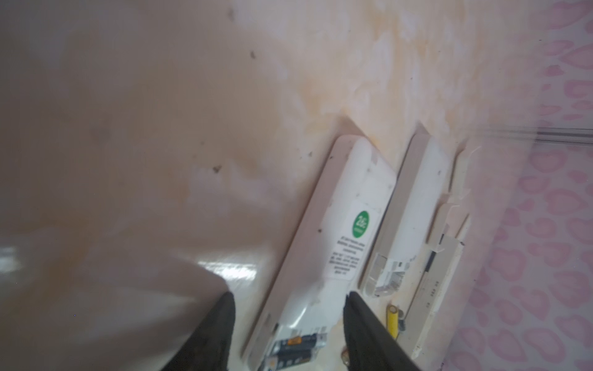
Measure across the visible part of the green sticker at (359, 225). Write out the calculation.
Physical span ~ 1.5 cm
Opposite edges: (355, 237), (366, 211)
Span in the image = sqrt((366 - 355)**2 + (237 - 211)**2) = 28 px
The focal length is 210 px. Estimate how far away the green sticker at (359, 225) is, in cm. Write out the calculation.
Depth = focal length * physical span / span in the image = 210 * 1.5 / 28 = 11.2 cm
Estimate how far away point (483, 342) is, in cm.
61.2
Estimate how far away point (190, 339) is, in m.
0.066
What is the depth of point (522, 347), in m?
0.562
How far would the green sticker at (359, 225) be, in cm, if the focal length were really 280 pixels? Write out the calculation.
Depth = focal length * physical span / span in the image = 280 * 1.5 / 28 = 15.0 cm
